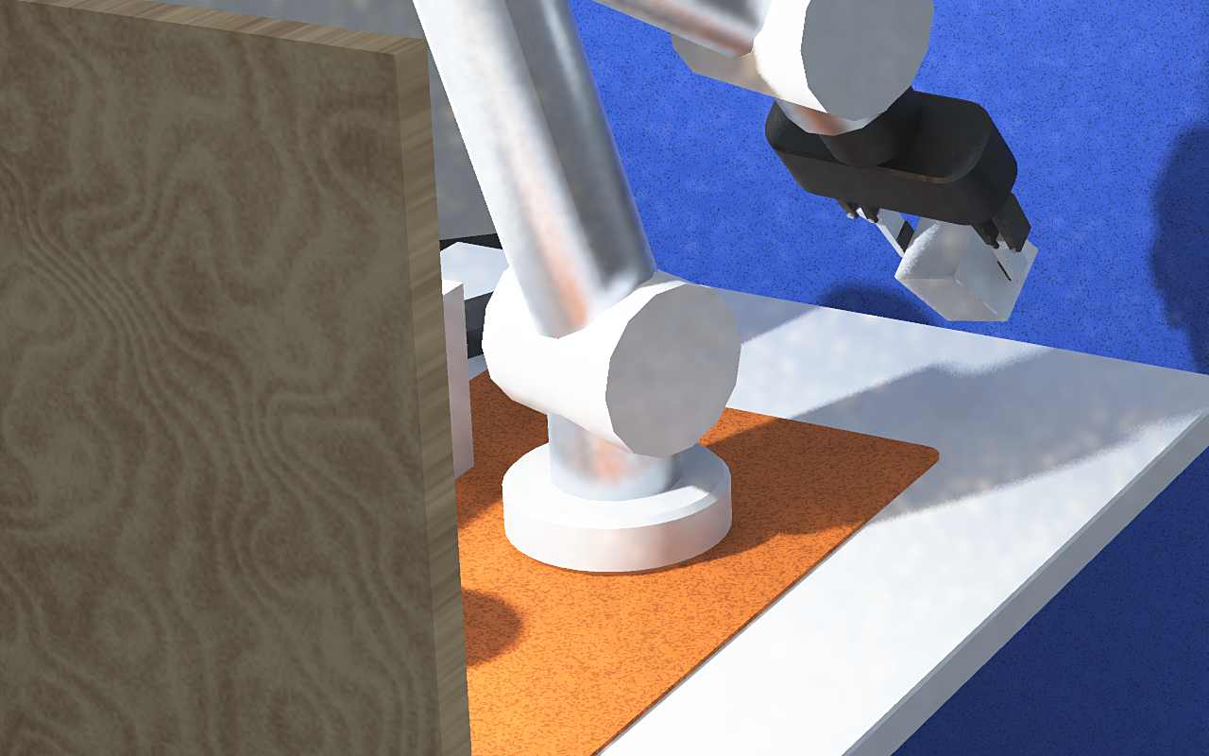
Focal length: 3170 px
relative depth pixel column 1130, row 59 wrt pixel column 535, row 562 (metres):
0.32
relative depth pixel column 1198, row 720 wrt the cube at pixel column 959, row 273 (metres):
0.34
relative depth pixel column 491, row 284 wrt pixel column 502, row 298 (metres):
0.43
